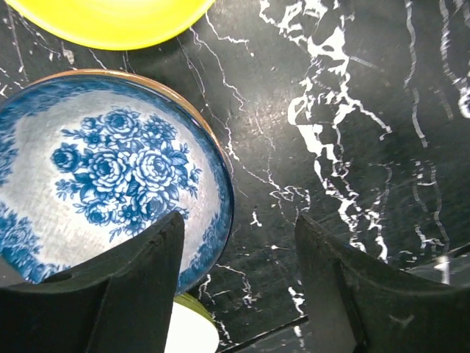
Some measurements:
The remaining forward travel before the fingers are even with the blue-and-white patterned bowl near (96, 157) is 4 cm.
In the pointing direction, the distance still to close between the jaws and the yellow bowl near (120, 25) is 7 cm.
